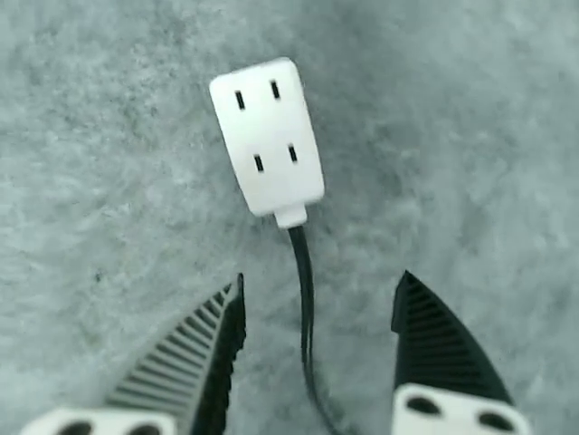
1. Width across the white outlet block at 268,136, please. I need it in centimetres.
about 2.7 centimetres
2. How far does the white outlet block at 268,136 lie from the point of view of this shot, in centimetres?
about 12.4 centimetres
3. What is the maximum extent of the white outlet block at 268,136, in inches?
about 2.0 inches
